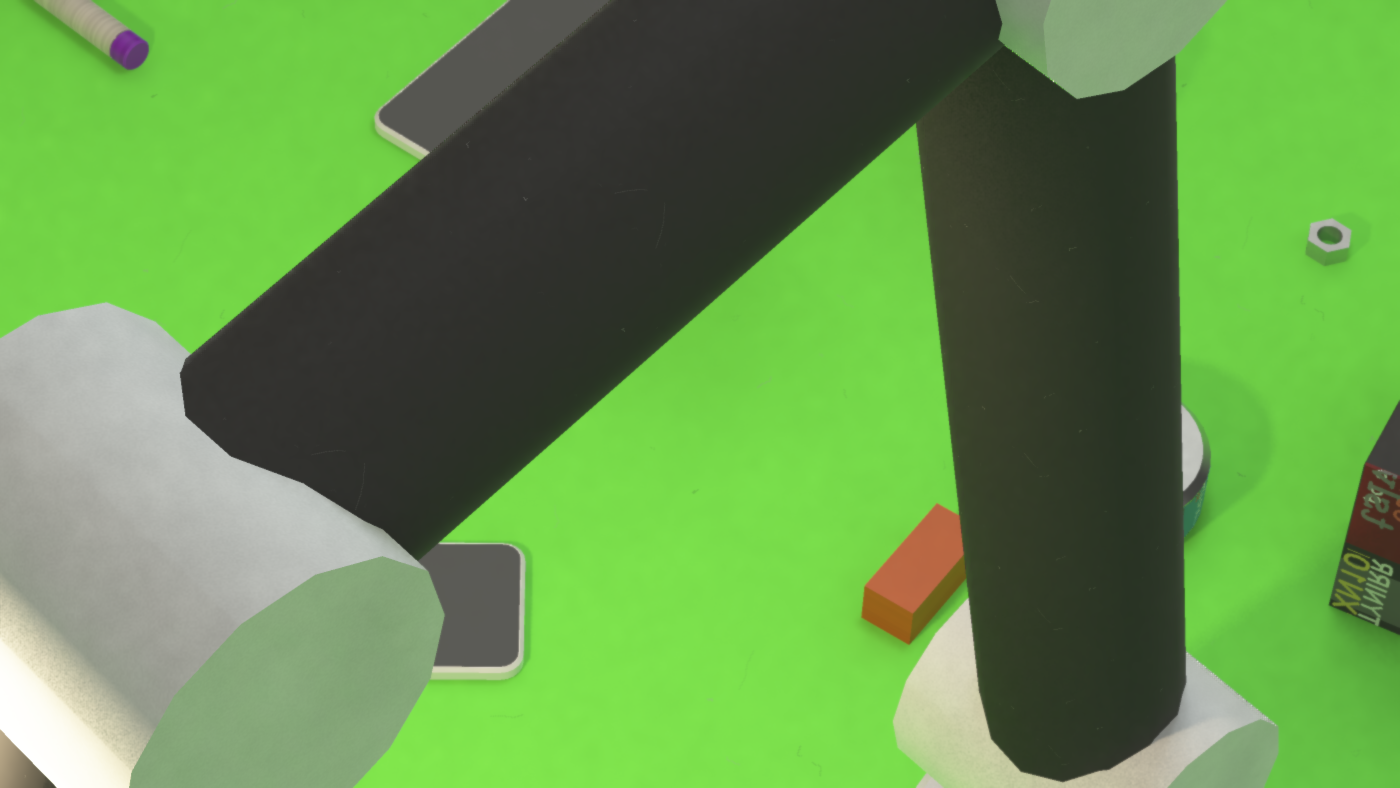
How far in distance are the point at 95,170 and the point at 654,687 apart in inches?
15.77

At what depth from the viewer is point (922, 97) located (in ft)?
3.40

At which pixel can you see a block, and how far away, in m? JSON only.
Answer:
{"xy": [917, 577], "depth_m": 1.679}

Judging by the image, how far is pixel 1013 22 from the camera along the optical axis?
40.74 inches

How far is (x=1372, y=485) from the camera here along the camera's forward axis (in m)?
1.64

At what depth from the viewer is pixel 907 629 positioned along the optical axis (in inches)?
66.01

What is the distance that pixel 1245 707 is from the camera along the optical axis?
1479 mm

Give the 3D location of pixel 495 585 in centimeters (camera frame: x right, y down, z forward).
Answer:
(-8.9, 8.3, 168.7)

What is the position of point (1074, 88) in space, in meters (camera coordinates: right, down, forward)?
(0.102, -0.083, 1.056)

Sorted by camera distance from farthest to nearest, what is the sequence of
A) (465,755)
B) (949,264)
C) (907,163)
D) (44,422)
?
(907,163) > (465,755) > (949,264) > (44,422)

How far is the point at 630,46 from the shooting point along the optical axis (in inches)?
39.61

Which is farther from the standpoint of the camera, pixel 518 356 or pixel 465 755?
pixel 465 755

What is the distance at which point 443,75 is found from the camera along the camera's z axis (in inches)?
74.34

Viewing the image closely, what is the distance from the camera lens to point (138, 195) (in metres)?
1.84

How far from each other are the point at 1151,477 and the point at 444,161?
0.38 m

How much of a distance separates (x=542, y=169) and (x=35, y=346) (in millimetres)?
135

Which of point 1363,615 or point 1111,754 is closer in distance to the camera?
point 1111,754

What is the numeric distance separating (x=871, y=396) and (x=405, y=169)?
0.846 ft
